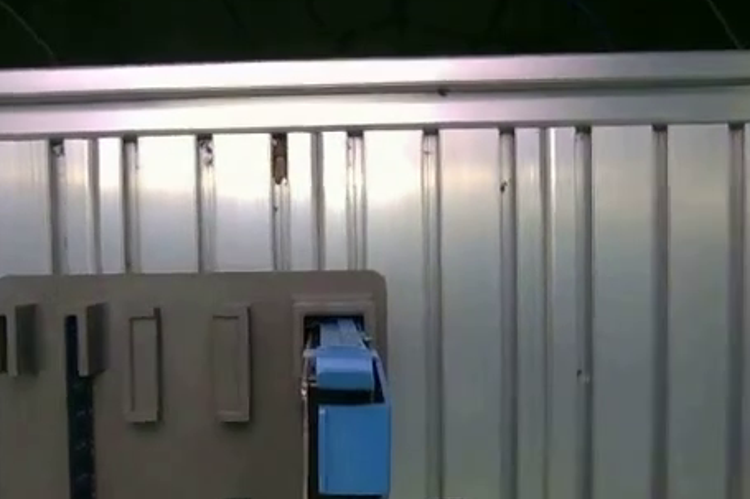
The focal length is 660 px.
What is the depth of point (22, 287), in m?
0.344
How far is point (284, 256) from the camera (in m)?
0.350
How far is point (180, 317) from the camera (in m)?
0.339
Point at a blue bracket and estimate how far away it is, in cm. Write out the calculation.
Pixel: (353, 430)
Edges: (318, 409), (389, 406)
Apparent size = sqrt((389 - 318)^2 + (409 - 406)^2) = 71 px
Physical size: about 2.0 cm
Depth = focal length * physical size / apparent size = 660 * 2.0 / 71 = 18.6 cm
